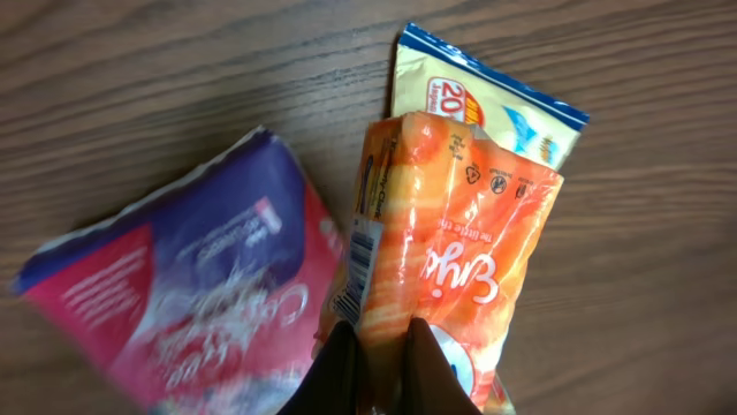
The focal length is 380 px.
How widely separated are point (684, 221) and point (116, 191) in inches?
16.38

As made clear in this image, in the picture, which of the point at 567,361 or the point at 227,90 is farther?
the point at 567,361

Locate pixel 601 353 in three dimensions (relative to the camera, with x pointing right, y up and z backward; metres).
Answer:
(0.198, -0.123, -0.317)

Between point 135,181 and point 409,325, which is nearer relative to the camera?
point 409,325

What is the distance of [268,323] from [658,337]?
343mm

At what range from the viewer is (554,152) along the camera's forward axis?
251 mm

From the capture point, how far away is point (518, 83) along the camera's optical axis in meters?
0.246

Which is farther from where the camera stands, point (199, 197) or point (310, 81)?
point (310, 81)

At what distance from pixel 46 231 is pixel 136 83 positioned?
0.315ft

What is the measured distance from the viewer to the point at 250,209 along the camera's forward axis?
0.564 feet

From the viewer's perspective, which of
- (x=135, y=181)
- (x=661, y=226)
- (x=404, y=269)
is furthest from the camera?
(x=661, y=226)

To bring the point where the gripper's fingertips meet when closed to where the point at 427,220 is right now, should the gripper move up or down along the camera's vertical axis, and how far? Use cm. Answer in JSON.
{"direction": "up", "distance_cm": 3.1}

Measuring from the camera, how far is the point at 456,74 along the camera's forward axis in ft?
0.758

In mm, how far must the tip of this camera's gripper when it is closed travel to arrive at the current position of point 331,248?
96

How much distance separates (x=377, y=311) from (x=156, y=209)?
135mm

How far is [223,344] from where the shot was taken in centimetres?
17.8

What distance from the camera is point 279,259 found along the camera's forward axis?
0.178m

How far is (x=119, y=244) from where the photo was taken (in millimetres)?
163

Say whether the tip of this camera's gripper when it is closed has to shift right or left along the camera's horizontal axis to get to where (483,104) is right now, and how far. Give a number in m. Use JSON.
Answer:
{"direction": "right", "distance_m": 0.071}

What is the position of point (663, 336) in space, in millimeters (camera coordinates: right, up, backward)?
(261, -113, -329)

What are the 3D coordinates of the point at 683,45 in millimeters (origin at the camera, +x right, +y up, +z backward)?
(231, 120, -273)

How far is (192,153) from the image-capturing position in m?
0.214

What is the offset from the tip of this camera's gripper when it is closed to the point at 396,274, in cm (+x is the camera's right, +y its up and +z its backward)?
(0.6, 2.0, 1.7)

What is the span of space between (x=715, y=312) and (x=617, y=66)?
0.251 metres

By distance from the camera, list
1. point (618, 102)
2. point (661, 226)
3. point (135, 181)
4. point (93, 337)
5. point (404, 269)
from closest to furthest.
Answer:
point (404, 269) < point (93, 337) < point (135, 181) < point (618, 102) < point (661, 226)

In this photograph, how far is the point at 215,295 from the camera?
0.566 ft

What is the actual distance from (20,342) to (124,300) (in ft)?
0.357
